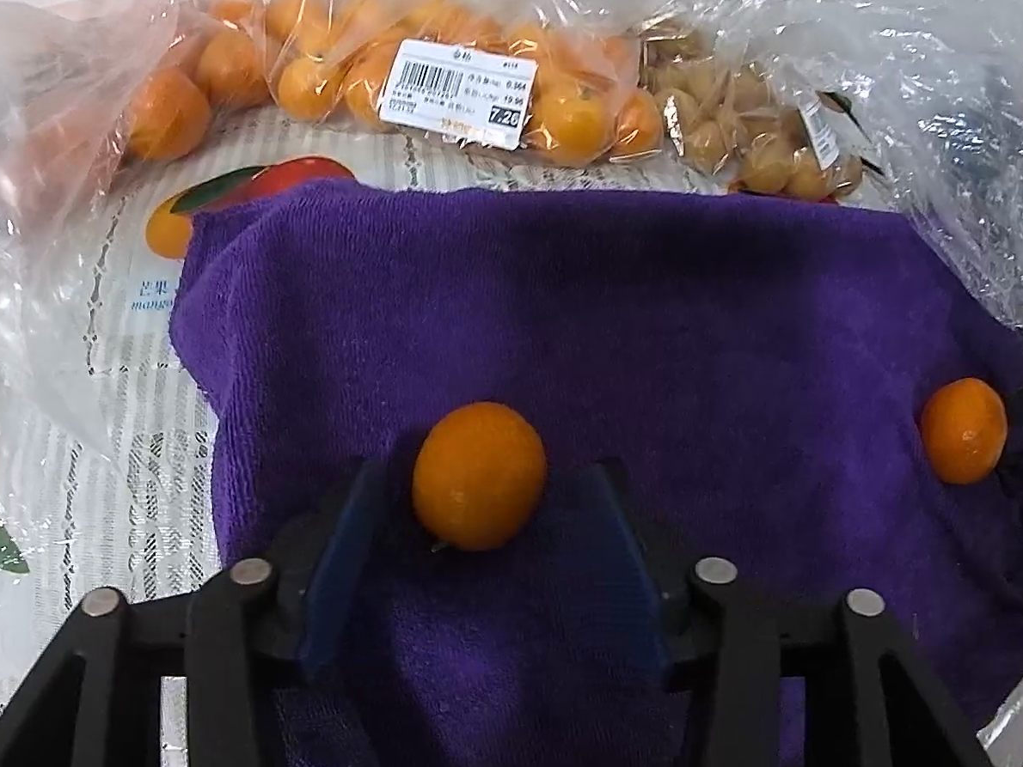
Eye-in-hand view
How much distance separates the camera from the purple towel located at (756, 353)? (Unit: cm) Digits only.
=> 17.1
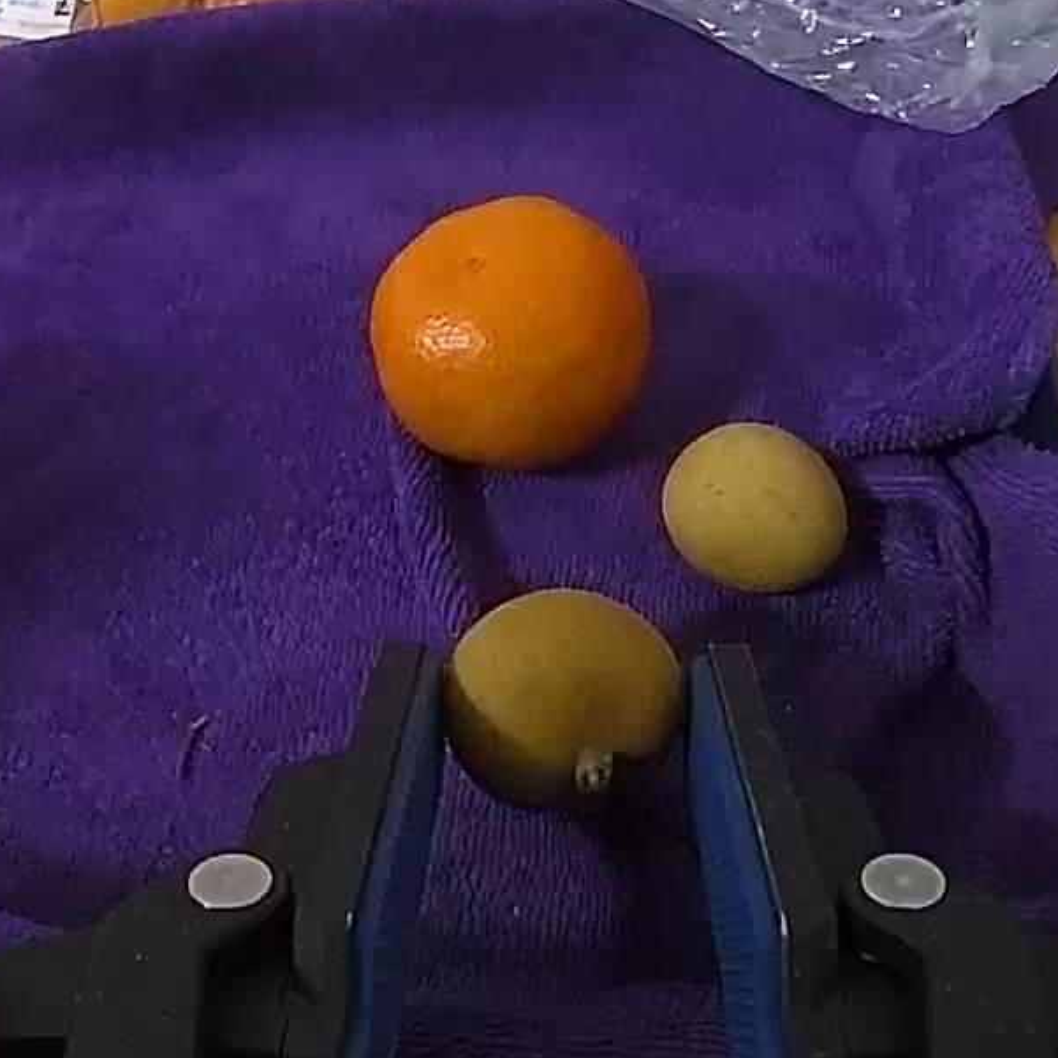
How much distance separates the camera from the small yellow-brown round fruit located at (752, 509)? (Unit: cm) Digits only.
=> 14.2
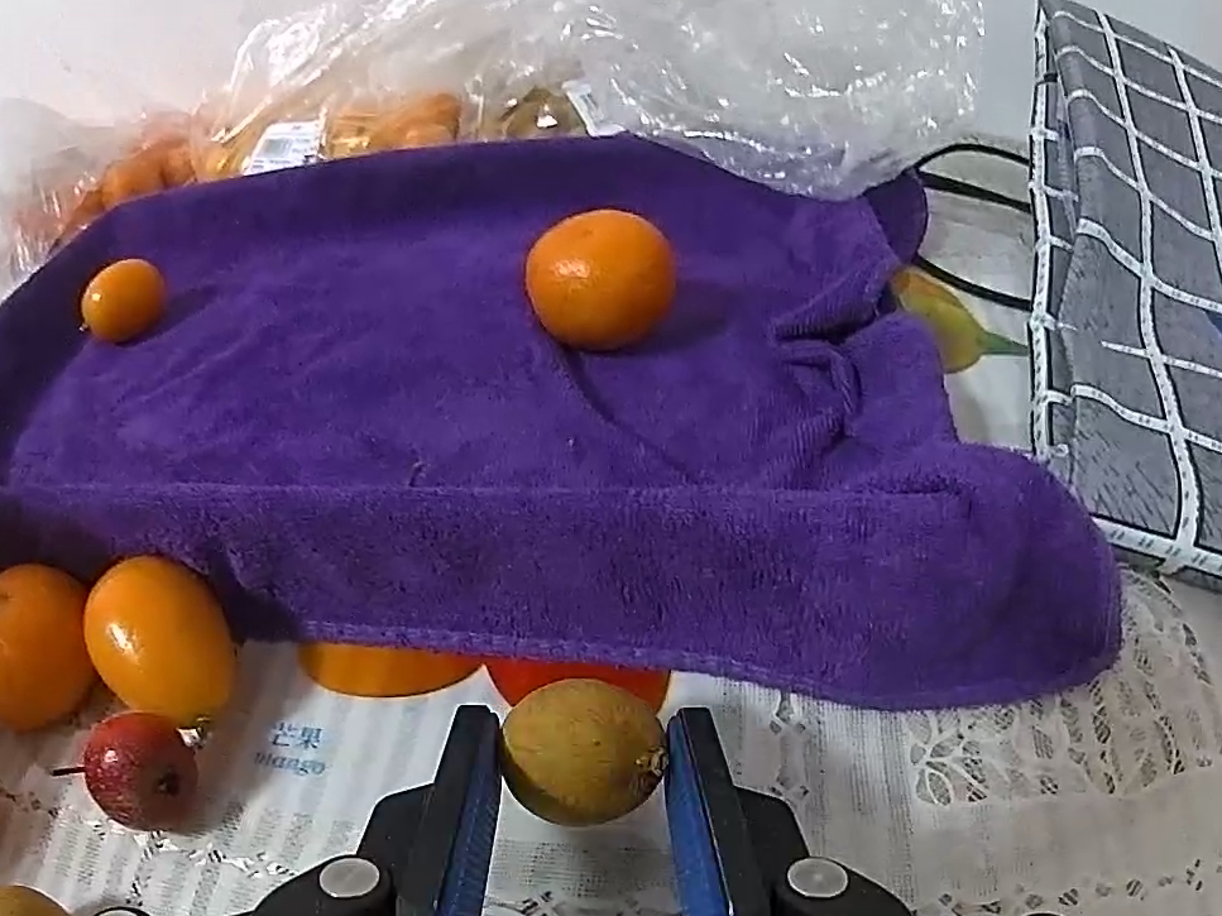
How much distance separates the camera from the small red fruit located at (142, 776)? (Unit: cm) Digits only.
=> 12.4
